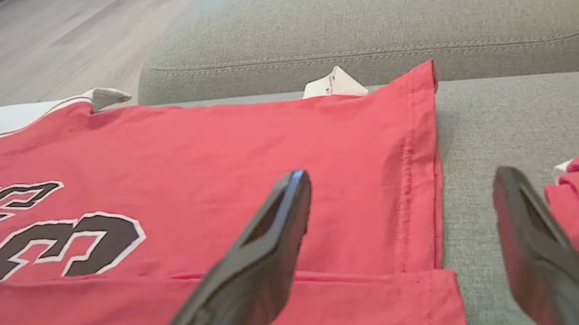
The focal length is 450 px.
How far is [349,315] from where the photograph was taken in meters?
0.161

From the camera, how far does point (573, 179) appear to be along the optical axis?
130 mm

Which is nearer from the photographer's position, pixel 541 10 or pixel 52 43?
pixel 541 10

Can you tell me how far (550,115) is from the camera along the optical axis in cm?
24.3

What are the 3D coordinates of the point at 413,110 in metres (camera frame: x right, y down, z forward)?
(0.070, -0.030, 0.251)

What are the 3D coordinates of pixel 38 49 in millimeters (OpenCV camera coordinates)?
(-859, -396, 1775)

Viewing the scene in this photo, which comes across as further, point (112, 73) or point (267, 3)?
point (112, 73)

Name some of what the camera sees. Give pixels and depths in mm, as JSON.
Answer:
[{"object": "garment", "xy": [176, 147], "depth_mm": 303}]

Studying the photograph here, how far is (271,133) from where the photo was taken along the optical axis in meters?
0.292

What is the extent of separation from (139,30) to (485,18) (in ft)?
4.924

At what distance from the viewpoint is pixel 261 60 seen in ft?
1.611

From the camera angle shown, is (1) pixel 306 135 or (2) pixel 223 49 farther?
(2) pixel 223 49

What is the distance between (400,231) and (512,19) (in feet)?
1.074

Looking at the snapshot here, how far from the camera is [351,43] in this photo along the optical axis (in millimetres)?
461

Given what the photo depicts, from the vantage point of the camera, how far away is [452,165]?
0.735ft

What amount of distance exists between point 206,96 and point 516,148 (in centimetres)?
36.4

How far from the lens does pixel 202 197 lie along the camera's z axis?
0.825 feet
